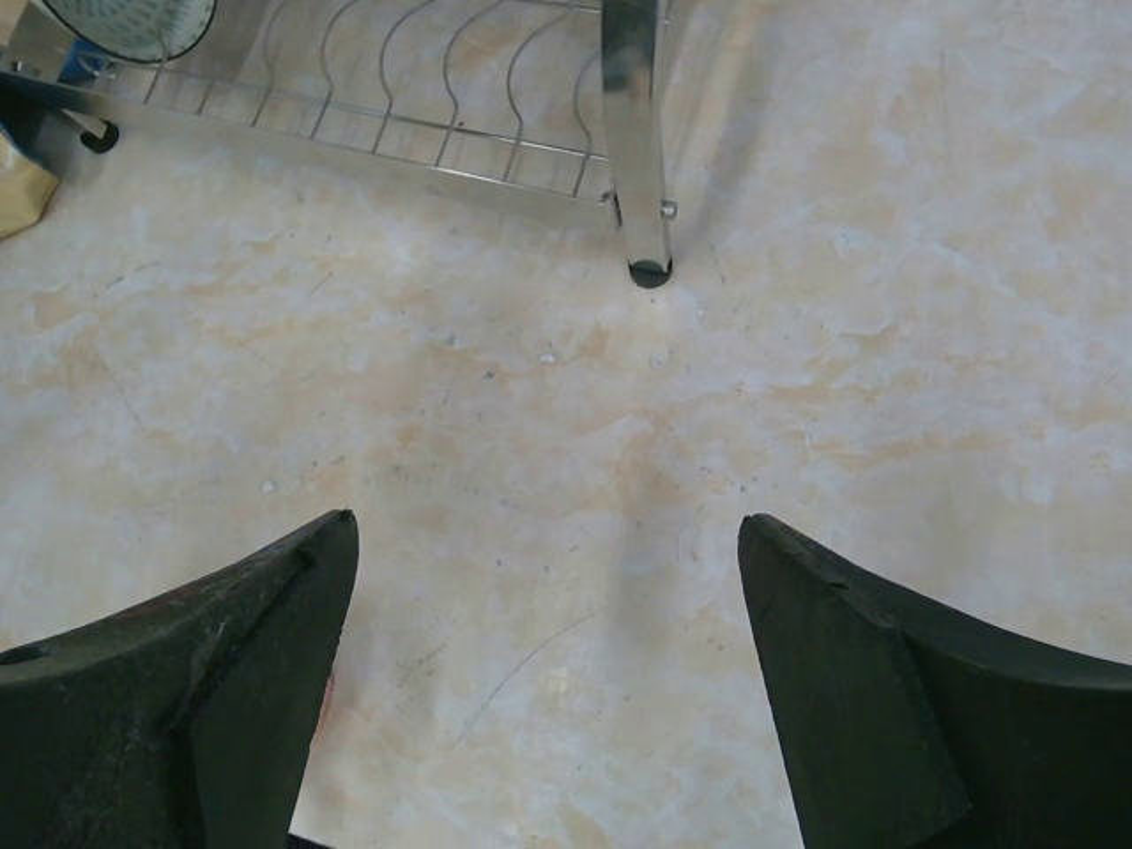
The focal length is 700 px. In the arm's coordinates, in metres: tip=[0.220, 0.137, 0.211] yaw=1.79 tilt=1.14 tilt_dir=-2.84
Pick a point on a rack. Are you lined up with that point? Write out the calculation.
Rack: at (517, 105)
Spot straight below the gripper: (628, 573)
Error right in the image ~ -0.058 m
Error up in the image ~ 0.269 m
Image right, in the arm's axes = (cos(yaw), sin(yaw)) = (cos(1.79), sin(1.79)) = (-0.217, 0.976)
Image up, in the arm's axes = (-sin(yaw), cos(yaw)) = (-0.976, -0.217)
Move = error right * image right + error up * image up = -0.058 * (-0.217, 0.976) + 0.269 * (-0.976, -0.217) = (-0.250, -0.115) m
Goal = tip + move = (0.220, 0.137) + (-0.250, -0.115) = (-0.030, 0.022) m
Length of the move = sqrt((-0.250)**2 + (-0.115)**2) = 0.275 m
Lined up (within 0.02 m)? 0.275 >= 0.02, so no
